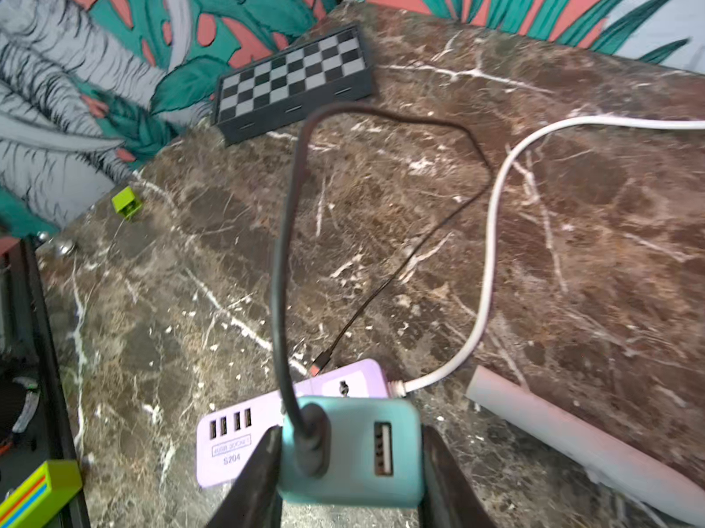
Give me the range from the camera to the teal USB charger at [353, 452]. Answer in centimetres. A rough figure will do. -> 8
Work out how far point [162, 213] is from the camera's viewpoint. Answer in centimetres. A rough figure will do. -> 43
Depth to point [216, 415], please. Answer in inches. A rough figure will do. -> 9
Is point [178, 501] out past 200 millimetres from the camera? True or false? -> True.
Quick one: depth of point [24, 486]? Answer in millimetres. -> 250
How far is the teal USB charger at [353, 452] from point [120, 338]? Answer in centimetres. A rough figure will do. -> 38
